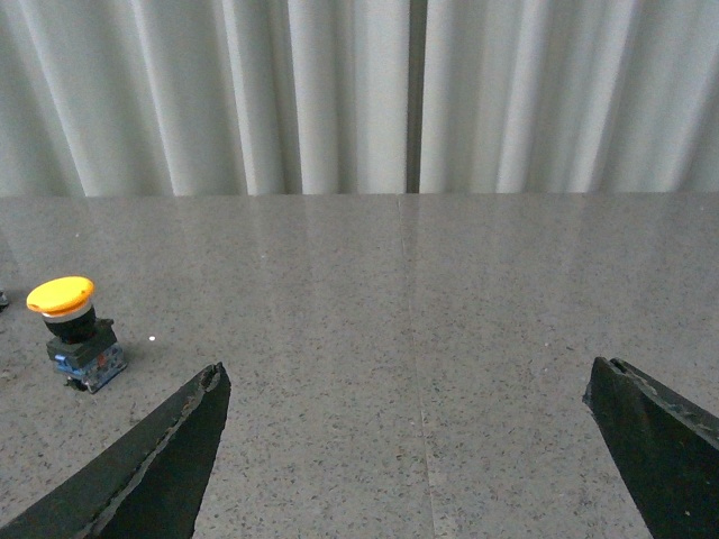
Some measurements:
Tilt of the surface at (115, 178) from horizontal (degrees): 89 deg
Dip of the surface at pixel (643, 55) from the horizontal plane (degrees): 88 deg
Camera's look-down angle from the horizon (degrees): 30 deg
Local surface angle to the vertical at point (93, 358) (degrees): 5 deg
